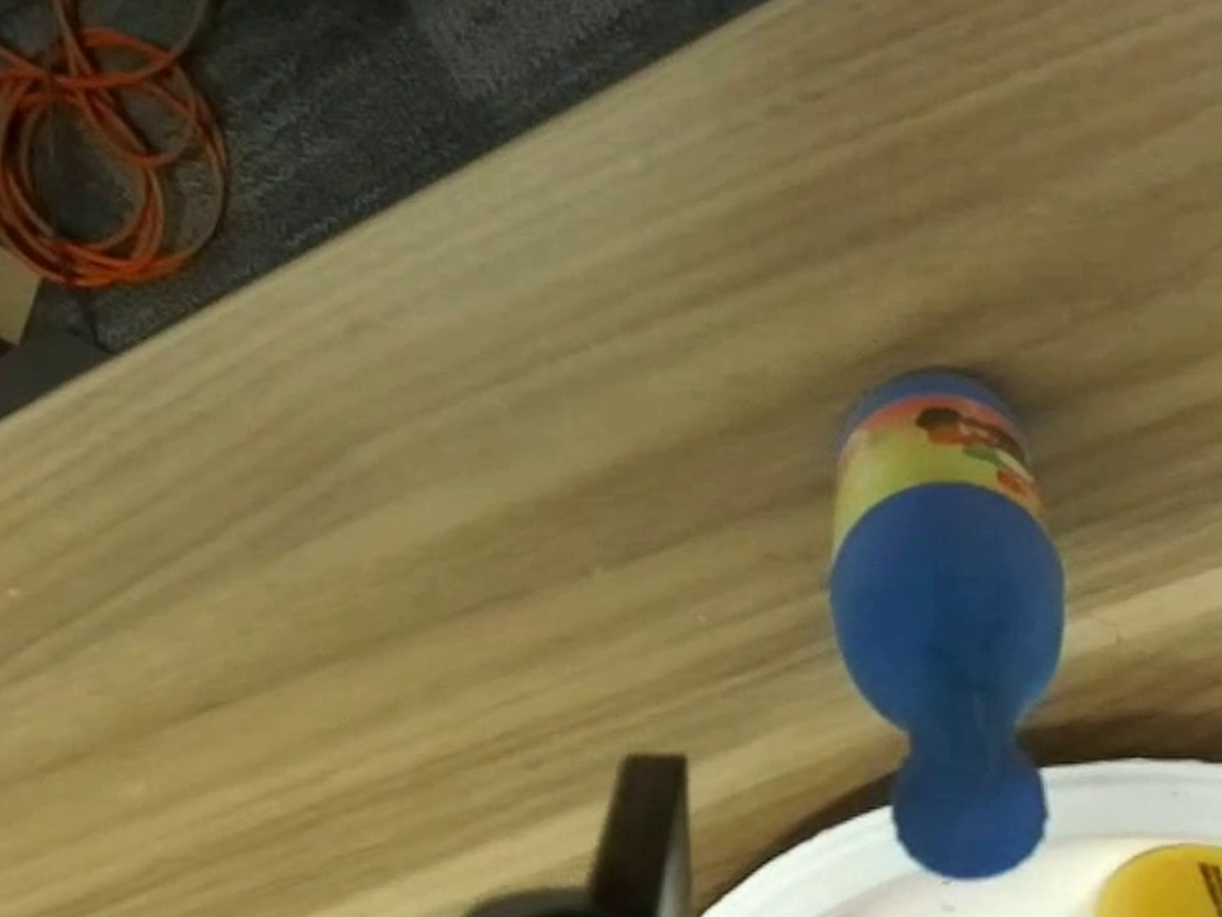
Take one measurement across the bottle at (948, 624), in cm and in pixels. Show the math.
True span ≈ 3.1 cm
Edge pixels: (838, 643), (1064, 606)
Apparent span = √((1064 − 838)² + (643 − 606)²) = 229 px
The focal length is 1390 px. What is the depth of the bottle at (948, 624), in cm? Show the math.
Distance from the camera = focal length × true span ÷ apparent span = 1390 × 3.1 ÷ 229 = 18.8 cm
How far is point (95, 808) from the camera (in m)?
0.295
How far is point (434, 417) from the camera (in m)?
0.250
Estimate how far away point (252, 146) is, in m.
1.290
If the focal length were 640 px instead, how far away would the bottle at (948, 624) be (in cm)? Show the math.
Distance from the camera = focal length × true span ÷ apparent span = 640 × 3.1 ÷ 229 = 8.7 cm
